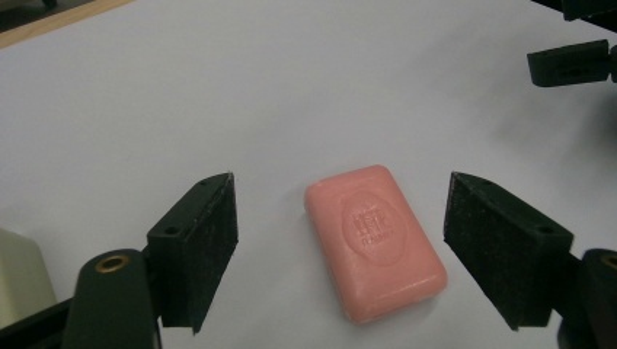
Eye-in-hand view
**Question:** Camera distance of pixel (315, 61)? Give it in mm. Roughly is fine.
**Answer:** roughly 279 mm

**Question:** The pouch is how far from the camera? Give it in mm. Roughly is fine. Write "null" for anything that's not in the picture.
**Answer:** null

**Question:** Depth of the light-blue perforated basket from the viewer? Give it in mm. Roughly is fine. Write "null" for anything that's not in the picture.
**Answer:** null

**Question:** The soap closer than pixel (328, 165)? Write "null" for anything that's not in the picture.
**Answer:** yes

